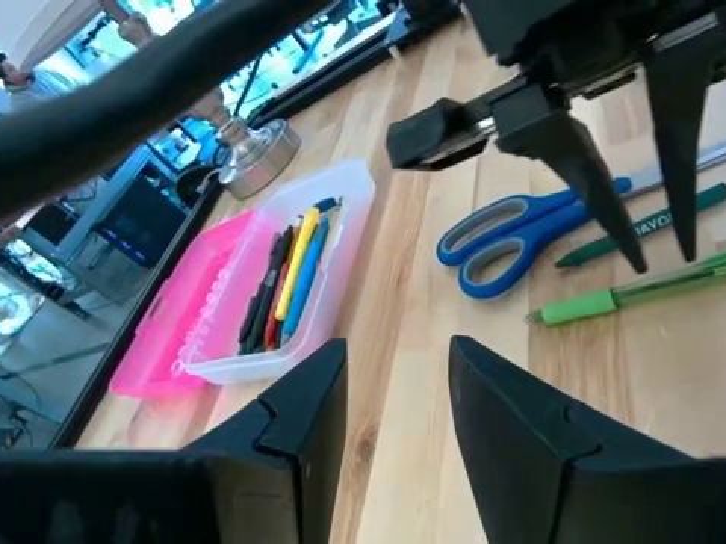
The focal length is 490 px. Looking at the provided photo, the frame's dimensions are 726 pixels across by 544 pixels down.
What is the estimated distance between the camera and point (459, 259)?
1.058ft

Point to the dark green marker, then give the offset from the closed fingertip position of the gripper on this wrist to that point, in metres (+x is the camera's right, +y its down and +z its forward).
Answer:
(655,225), offset (0.144, -0.044, 0.147)

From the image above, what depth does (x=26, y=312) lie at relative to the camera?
3338mm

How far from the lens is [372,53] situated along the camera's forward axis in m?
0.687

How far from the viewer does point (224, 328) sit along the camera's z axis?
43.1 centimetres

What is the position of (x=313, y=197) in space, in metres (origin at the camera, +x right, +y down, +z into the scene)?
(-0.050, -0.076, 0.497)

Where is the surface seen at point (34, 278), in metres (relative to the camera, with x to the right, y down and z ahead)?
(-2.310, 0.048, 3.374)

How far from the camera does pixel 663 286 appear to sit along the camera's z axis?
9.24 inches

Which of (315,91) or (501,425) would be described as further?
(315,91)

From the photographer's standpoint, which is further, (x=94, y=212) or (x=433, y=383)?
(x=94, y=212)

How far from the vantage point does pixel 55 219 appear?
10.950ft

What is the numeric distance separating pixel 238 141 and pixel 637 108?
50.7cm

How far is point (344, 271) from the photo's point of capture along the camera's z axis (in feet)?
1.302

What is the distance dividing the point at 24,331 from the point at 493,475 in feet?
13.215

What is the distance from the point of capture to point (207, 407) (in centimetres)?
40.7

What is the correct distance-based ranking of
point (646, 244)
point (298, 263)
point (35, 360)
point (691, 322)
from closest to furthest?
point (691, 322) → point (646, 244) → point (298, 263) → point (35, 360)

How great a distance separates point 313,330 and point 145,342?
25.8 cm
